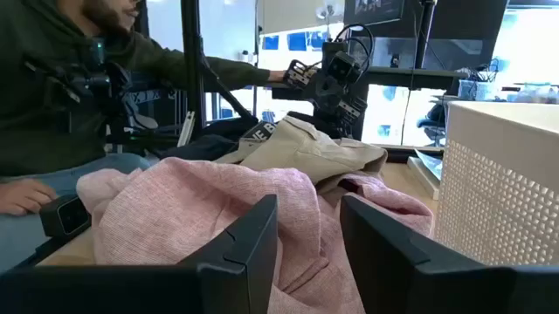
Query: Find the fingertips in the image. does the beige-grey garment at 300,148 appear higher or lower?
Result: higher
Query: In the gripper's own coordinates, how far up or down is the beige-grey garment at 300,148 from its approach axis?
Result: down 6.5 centimeters
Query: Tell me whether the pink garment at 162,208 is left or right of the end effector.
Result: left
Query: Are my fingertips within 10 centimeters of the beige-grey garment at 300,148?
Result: nope
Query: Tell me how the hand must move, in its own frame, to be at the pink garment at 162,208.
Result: left 11.0 centimeters, down 6.3 centimeters and forward 10.5 centimeters
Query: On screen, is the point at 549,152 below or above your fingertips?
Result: above
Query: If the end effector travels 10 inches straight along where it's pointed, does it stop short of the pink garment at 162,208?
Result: nope
